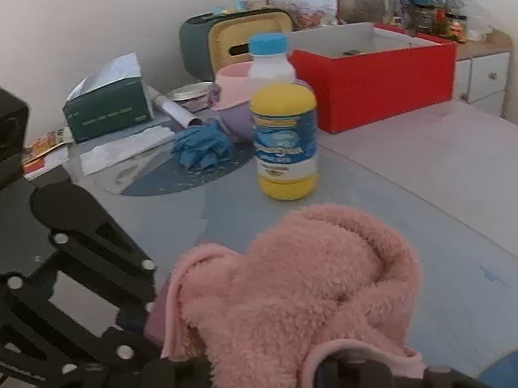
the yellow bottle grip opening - 61 millimeters
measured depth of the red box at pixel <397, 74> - 507 millimeters
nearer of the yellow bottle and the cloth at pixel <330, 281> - the cloth
